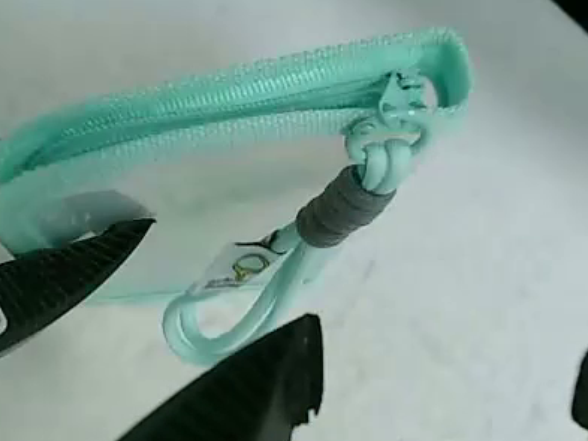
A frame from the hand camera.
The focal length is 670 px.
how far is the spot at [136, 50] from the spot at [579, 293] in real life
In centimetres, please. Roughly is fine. Roughly 30 centimeters
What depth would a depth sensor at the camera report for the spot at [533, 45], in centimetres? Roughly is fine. Roughly 45 centimeters
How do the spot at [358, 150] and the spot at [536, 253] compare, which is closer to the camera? The spot at [358, 150]
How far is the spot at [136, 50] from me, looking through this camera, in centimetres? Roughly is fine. Roughly 40 centimeters
